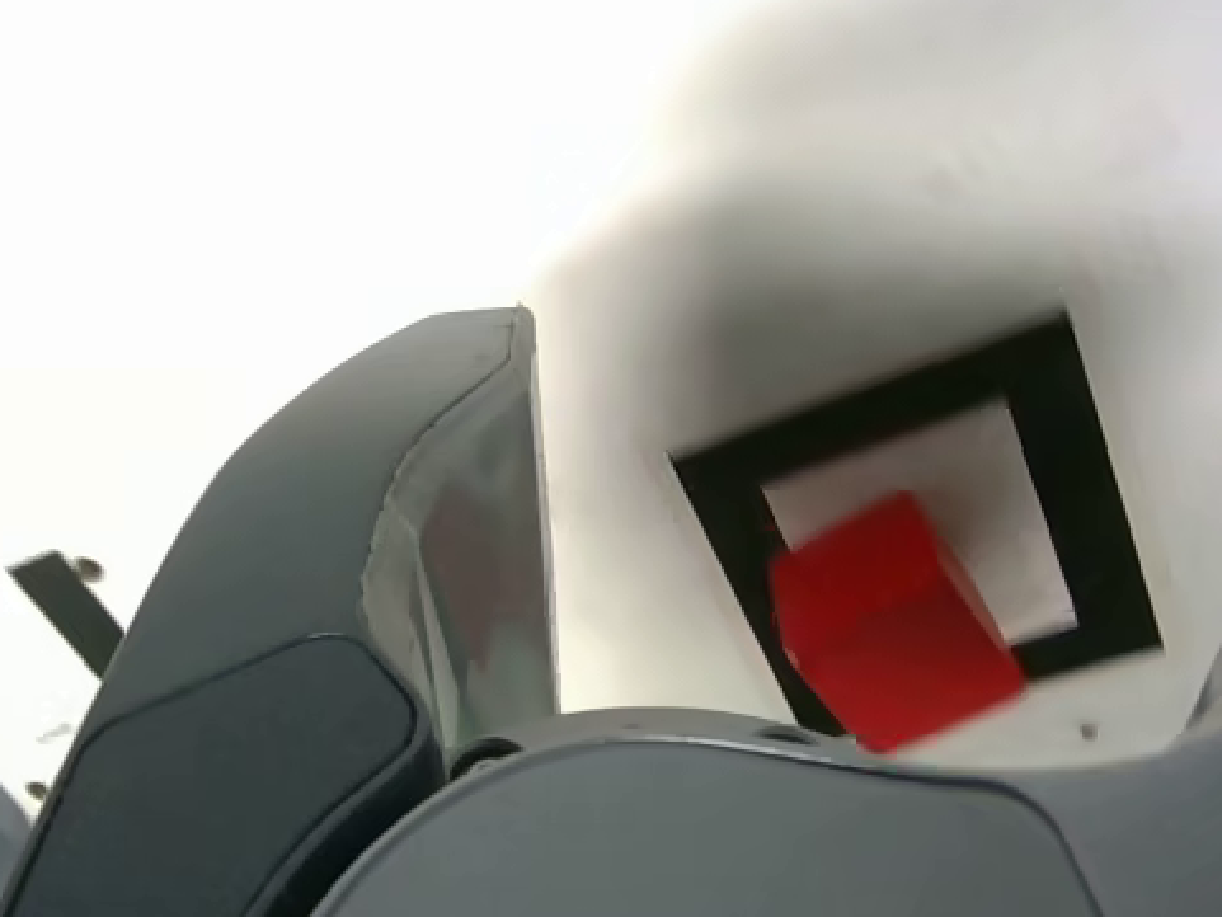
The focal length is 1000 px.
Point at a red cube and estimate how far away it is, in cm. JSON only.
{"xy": [893, 615], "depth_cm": 22.3}
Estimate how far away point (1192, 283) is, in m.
0.218
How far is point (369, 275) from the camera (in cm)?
23.7
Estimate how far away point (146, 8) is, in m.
0.214
